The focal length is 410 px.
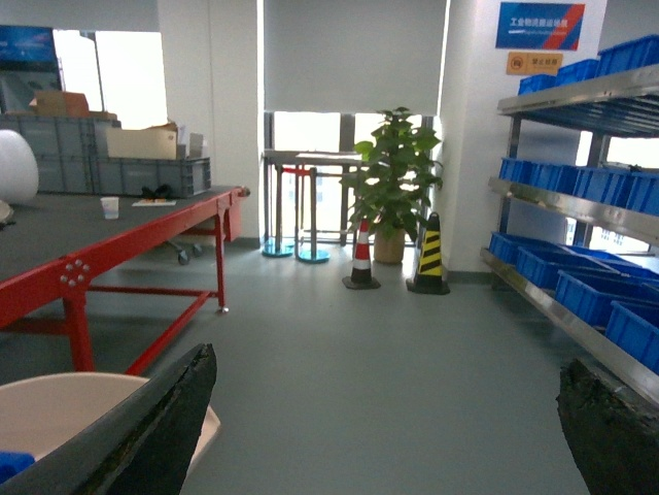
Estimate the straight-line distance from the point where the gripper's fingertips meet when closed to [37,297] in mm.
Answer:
1326

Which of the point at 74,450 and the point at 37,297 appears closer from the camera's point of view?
the point at 74,450

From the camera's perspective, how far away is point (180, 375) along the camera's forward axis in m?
0.085

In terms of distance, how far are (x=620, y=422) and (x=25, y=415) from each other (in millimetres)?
385

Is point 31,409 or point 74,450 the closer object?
point 74,450

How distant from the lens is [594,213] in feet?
6.315

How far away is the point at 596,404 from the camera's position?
0.083 meters

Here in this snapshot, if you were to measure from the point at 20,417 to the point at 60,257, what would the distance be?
112.8cm

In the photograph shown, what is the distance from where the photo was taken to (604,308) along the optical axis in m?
1.943

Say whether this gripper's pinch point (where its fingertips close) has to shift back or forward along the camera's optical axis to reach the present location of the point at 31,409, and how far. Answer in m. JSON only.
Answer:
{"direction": "forward", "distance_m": 0.215}

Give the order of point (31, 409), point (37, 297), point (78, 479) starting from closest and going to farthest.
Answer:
point (78, 479) < point (31, 409) < point (37, 297)

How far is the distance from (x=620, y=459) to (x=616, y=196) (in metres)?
2.152

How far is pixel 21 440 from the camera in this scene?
0.308m

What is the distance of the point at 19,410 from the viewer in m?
0.312

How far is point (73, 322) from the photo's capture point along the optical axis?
1316mm

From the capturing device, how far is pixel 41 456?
0.307 metres

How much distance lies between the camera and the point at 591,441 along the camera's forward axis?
0.083 m

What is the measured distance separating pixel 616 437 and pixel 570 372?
0.019 meters

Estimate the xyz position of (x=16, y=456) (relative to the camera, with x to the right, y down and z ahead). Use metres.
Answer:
(-0.203, 0.128, 0.262)

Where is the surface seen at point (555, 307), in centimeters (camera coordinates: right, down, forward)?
(118.6, 28.1, 222.6)

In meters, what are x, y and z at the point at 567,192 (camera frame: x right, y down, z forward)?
(1.277, -0.352, 2.267)

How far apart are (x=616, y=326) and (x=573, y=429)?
2.102m

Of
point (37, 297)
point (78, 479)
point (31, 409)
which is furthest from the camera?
point (37, 297)

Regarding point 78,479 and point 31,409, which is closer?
point 78,479

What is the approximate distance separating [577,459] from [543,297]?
2.542m

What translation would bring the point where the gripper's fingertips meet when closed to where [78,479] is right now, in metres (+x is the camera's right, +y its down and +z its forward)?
(-0.047, 0.010, -0.041)
